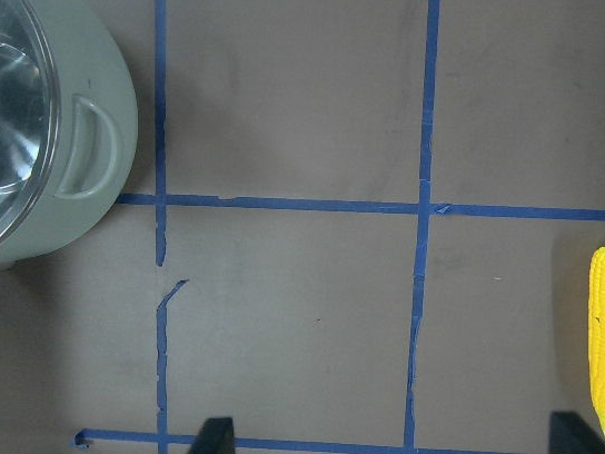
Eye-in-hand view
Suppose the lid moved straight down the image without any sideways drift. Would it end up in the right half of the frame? no
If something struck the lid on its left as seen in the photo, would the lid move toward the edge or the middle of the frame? the middle
